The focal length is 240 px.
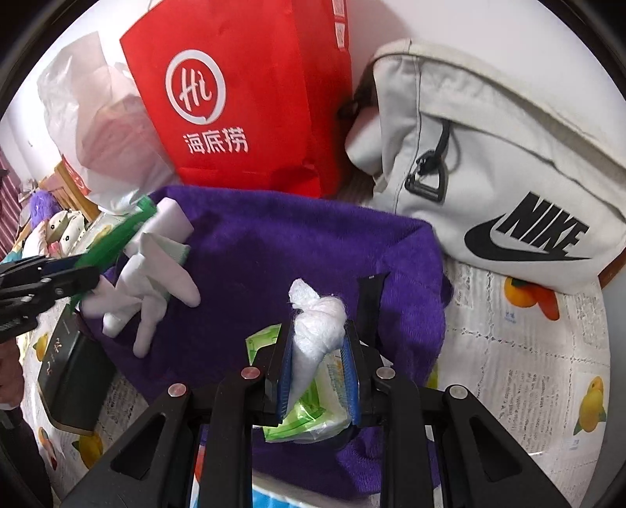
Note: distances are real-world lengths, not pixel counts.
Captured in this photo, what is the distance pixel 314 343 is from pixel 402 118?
6.81 inches

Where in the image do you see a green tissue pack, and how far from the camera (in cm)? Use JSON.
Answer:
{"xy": [309, 414], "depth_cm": 11.9}

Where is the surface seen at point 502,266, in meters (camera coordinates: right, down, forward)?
(0.165, 0.001, 0.170)

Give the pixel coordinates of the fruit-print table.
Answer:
(528,352)

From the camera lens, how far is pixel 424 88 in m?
0.125

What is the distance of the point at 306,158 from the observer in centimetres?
19.8

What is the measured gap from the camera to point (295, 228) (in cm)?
23.5

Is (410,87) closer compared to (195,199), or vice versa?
(410,87)

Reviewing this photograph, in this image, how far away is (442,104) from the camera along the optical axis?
12.4 centimetres

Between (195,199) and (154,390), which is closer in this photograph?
(154,390)

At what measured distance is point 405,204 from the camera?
186 millimetres

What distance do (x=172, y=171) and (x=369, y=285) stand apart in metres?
0.326

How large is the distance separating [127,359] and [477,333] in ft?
0.993

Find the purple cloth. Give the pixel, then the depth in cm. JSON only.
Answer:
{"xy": [274, 250], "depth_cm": 22.8}

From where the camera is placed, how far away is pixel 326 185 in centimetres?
23.0

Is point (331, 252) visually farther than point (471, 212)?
Yes

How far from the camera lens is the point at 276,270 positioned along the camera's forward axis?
8.48 inches

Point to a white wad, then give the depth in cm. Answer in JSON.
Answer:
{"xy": [317, 324], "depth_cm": 10.5}

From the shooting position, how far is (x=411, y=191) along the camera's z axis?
0.571 ft

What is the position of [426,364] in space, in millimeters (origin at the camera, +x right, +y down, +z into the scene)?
(67, 61, 129)

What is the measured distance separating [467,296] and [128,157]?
444 millimetres
